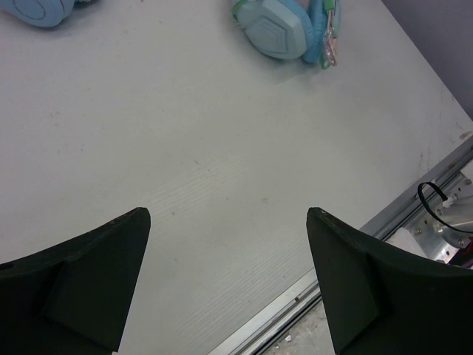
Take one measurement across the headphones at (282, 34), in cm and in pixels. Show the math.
Real size ≈ 14.6 cm
Opposite edges: (246, 34), (337, 34)
Apparent size = 337 - 246 = 91 px
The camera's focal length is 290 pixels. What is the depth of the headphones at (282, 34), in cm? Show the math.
Distance = focal length · real size / apparent size = 290 · 14.6 / 91 = 46.5 cm
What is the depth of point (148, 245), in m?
0.347
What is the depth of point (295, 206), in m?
0.424
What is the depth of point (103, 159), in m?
0.361
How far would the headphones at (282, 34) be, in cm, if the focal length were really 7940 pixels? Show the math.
Distance = focal length · real size / apparent size = 7940 · 14.6 / 91 = 1273.9 cm
